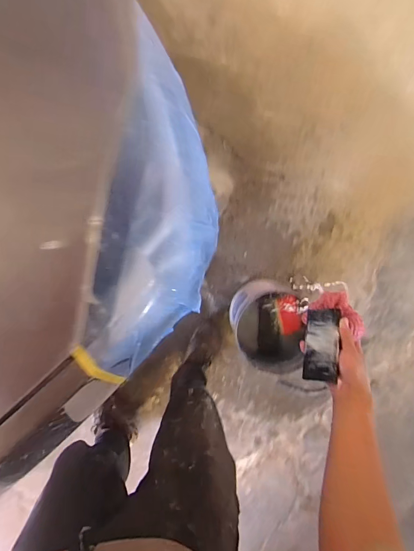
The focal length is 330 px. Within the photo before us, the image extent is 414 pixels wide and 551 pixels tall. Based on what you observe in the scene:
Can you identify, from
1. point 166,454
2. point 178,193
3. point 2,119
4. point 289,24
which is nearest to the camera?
point 2,119

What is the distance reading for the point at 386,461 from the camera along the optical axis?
151.1cm

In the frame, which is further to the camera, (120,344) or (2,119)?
(120,344)

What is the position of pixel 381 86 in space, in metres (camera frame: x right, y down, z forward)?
(0.742, -0.808, 1.411)

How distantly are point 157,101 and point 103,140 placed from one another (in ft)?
1.005

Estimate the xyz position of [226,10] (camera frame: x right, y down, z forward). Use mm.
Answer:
(76, -1012, 1262)

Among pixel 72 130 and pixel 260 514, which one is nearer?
pixel 72 130

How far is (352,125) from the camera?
130.2cm

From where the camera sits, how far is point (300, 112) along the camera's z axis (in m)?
1.326

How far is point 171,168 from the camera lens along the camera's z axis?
58.4 centimetres

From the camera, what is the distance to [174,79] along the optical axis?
650 millimetres

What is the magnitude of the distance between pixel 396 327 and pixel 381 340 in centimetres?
8.3

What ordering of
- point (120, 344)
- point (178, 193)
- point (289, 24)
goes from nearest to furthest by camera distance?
1. point (120, 344)
2. point (178, 193)
3. point (289, 24)

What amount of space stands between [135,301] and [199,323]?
2.896 ft

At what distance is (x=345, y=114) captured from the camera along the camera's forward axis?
4.251ft

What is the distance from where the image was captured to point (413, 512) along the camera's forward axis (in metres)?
1.485

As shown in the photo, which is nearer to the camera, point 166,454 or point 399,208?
point 166,454

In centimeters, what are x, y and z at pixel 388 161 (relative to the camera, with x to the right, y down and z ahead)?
(74.6, -47.1, 136.6)

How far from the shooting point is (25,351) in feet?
1.118

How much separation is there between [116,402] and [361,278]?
1.127 metres

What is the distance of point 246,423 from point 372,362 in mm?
618

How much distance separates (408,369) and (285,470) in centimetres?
69.5

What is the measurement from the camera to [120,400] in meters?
1.364
